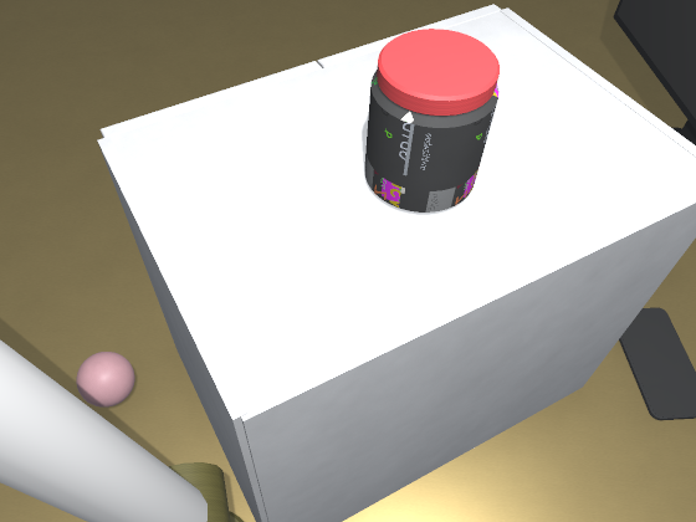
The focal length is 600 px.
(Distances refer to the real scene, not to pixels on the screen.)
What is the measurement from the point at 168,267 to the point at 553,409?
1.731 ft

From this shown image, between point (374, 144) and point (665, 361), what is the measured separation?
559 mm

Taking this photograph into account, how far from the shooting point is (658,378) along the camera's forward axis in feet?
2.521

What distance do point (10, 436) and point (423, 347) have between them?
25.2cm

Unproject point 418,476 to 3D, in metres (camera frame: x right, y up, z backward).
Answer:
(0.079, -0.243, -0.674)

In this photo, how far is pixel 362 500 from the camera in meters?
0.626

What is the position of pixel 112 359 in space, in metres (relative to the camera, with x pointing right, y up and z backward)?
(-0.278, -0.116, -0.695)

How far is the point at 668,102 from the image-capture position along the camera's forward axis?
113.7 centimetres

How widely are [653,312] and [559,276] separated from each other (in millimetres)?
467

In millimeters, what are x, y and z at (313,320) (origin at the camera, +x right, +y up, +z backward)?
(-23, -39, -400)

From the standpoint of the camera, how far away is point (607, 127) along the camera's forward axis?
1.753 ft

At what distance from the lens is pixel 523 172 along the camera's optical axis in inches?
19.53

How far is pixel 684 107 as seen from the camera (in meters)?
0.948

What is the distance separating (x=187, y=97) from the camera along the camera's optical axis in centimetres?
111.1

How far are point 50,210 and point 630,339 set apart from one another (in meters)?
0.860

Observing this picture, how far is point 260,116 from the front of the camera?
0.532m

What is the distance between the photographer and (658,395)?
0.753m
